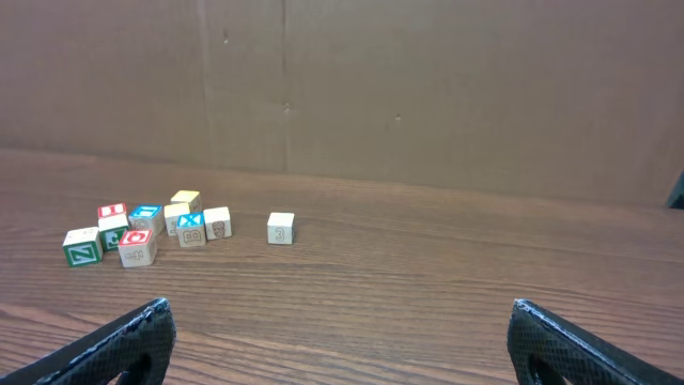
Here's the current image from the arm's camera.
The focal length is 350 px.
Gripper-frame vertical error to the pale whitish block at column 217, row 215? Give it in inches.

5.5 down

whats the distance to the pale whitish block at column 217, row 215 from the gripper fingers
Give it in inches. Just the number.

15.0

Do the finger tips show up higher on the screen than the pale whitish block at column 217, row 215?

no

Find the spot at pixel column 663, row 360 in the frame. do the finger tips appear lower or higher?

higher

